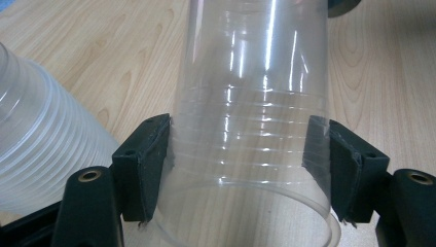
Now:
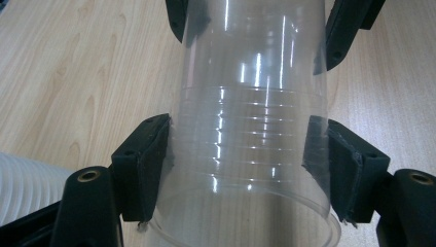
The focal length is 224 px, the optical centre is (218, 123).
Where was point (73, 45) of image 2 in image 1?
[117, 23]
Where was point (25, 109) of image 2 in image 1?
[56, 68]
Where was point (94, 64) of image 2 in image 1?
[136, 44]
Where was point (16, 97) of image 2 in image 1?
[49, 55]
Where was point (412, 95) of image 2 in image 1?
[420, 136]
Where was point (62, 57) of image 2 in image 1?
[103, 30]
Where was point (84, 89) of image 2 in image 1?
[123, 63]
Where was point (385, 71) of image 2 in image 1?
[399, 113]
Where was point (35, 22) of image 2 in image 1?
out of view
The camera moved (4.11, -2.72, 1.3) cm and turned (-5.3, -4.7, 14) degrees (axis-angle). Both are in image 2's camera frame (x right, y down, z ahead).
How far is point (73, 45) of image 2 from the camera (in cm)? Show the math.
In image 1: (117, 23)
Lens distortion: small
With the camera's turn undone = (117, 23) rotated by (5.3, 4.7, -14) degrees = (111, 27)
Disparity in x = 111 - 73 = 38 px
Pixels from centre = 111 - 218 = -107 px
Depth = (focal length · move right - pixels from centre · move ahead) / disparity = (224 · 4.11 - (-107) · 1.3) / 38 = (920.64 - (-139.1)) / 38 = 1059.74 / 38 = 27.9 cm
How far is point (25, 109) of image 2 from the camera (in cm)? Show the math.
In image 1: (56, 68)
Lens distortion: small
With the camera's turn undone = (56, 68) rotated by (5.3, 4.7, -14) degrees = (69, 87)
Disparity in x = 69 - 25 = 44 px
Pixels from centre = 69 - 218 = -149 px
Depth = (focal length · move right - pixels from centre · move ahead) / disparity = (224 · 4.11 - (-149) · 1.3) / 44 = (920.64 - (-193.7)) / 44 = 1114.34 / 44 = 25.3 cm
